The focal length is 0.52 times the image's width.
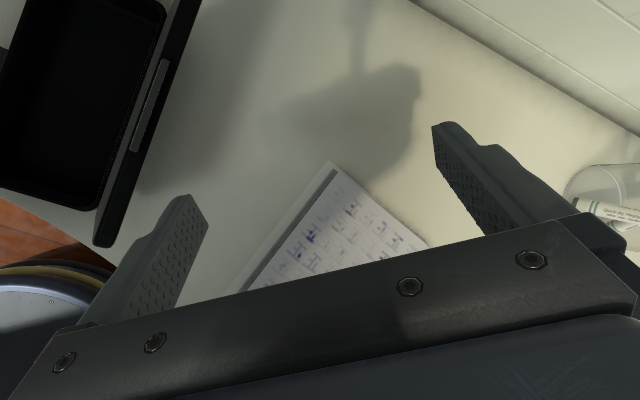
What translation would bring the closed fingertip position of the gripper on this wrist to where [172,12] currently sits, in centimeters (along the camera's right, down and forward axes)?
(-9.4, -11.5, 7.0)

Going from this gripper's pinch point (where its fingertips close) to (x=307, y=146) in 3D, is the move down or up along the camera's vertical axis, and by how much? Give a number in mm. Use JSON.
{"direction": "up", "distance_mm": 46}

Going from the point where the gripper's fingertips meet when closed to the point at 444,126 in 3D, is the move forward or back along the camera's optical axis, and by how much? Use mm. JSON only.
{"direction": "back", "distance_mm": 18}

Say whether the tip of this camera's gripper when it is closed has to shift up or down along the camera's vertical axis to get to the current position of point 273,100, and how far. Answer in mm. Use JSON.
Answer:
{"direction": "up", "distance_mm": 91}

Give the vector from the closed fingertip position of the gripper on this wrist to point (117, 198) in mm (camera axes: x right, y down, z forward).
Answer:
(-115, 9, 44)

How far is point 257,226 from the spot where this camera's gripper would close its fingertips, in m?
0.20

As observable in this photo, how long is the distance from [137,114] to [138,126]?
0.02 m

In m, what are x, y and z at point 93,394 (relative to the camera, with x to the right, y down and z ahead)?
(-0.041, 0.035, 0.061)

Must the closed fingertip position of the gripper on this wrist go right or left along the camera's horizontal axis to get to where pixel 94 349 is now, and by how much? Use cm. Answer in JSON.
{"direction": "left", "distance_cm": 4.3}

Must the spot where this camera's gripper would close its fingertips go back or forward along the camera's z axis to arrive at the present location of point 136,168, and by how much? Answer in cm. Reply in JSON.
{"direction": "forward", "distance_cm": 4.7}

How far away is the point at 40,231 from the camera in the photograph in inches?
37.68

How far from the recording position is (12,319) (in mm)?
734

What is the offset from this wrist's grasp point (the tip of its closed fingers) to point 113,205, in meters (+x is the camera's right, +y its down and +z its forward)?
(-0.117, 0.013, 0.044)

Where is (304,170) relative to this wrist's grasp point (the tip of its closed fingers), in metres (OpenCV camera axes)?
(-0.012, -0.021, 0.197)

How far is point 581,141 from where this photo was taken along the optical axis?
16.88 inches

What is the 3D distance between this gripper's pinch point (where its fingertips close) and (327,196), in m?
0.20

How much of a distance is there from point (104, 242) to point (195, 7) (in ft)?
0.49

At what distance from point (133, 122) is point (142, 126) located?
0.097 feet

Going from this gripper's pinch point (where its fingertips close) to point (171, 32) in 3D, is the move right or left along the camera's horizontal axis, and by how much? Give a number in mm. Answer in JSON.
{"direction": "left", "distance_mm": 83}

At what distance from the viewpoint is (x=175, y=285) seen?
5.06 inches
